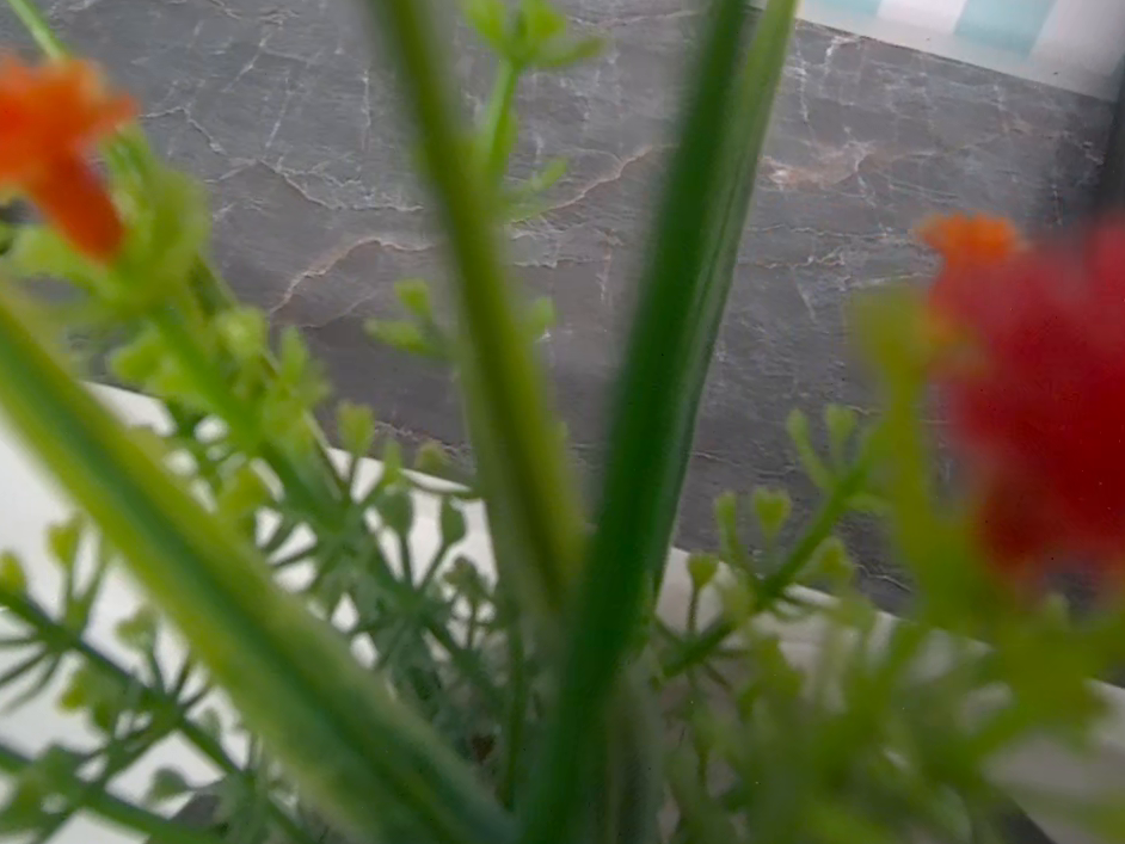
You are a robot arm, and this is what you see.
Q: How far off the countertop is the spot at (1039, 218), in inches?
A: 0.0 inches
